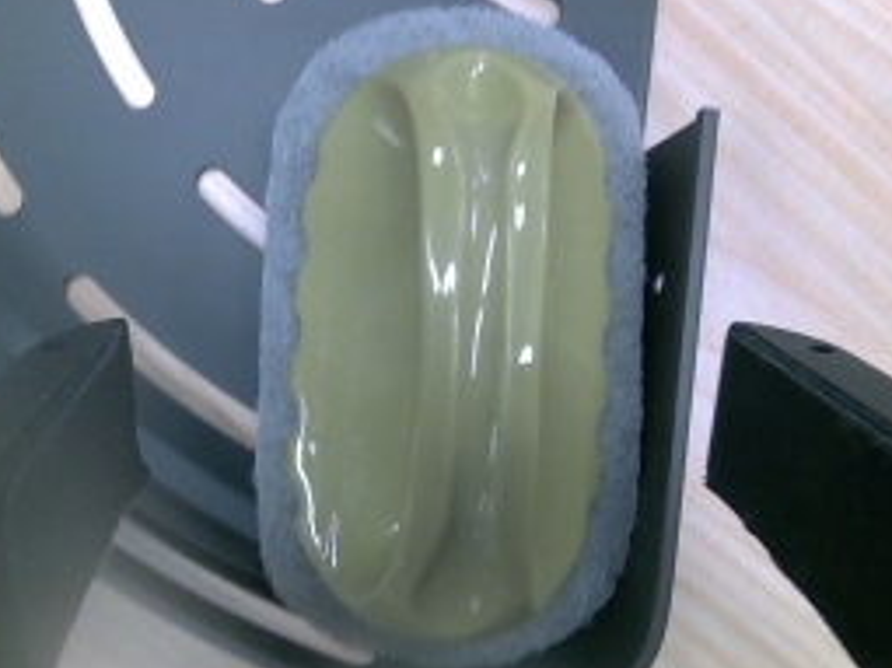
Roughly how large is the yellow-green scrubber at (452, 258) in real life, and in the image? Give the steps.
Real size: about 13.5 cm
Opposite edges: (442, 666), (459, 12)
Size in the image = sqrt((459 - 442)^2 + (666 - 12)^2) = 654 px
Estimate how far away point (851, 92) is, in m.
0.18
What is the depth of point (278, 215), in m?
0.16
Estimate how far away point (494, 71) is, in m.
0.14
